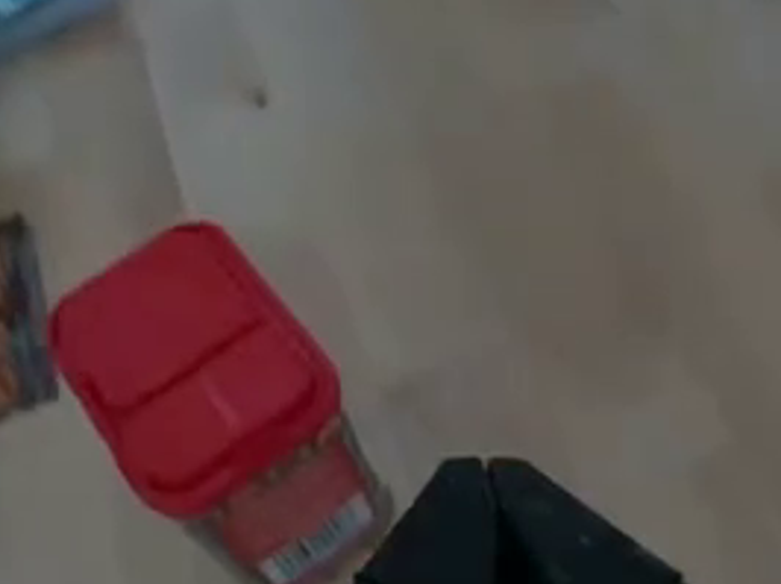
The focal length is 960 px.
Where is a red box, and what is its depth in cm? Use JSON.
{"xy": [195, 365], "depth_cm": 20.6}
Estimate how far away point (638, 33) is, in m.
0.346
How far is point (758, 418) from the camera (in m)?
0.266
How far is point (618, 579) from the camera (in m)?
0.074
